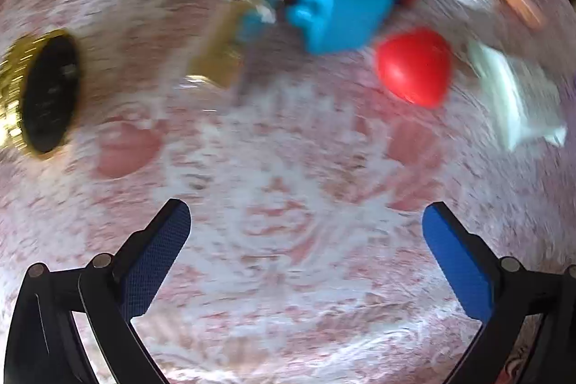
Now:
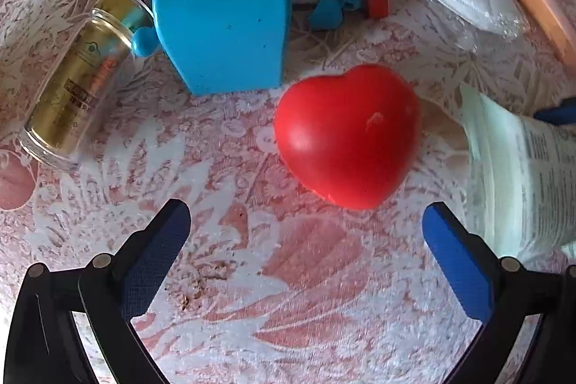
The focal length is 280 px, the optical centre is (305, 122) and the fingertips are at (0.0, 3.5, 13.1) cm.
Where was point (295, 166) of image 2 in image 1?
[394, 88]
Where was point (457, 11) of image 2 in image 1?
out of view
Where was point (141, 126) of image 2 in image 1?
[273, 78]
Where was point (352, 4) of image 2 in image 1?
out of view
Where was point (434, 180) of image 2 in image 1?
[461, 94]
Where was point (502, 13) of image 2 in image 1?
out of view
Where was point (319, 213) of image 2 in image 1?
[407, 117]
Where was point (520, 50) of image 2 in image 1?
[495, 19]
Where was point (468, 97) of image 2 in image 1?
[472, 46]
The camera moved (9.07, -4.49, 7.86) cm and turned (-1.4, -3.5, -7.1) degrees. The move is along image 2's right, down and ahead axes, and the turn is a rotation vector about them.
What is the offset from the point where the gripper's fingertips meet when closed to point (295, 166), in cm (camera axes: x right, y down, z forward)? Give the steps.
In image 1: (394, 88)
Lens distortion: too large to triangulate
Depth by eye ≈ 12.1 cm
Right of the camera = (x − centre x) × depth ÷ focal length = (295 − 305) × 12.1 ÷ 280 = -0.4 cm
Down from the camera = (y − centre y) × depth ÷ focal length = (166 − 122) × 12.1 ÷ 280 = 1.9 cm
From the fingertips = (right, down, depth) − fingertips = (-0.4, 1.9, 12.1) − (0.0, 3.5, 13.1) = (-0.4, -1.6, -1.0) cm
Would the fingertips close on that exact spot? maybe
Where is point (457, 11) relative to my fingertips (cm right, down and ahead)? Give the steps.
In image 1: out of view, so can't triangulate
Depth by eye ≈ 16.0 cm
Right of the camera ≈ 10.4 cm
Down from the camera ≈ -7.6 cm
From the fingertips = (right, down, depth) − fingertips = (10.4, -7.6, 16.0) − (0.0, 3.5, 13.1) = (10.4, -11.1, 2.9) cm
Would the fingertips close on that exact spot? no
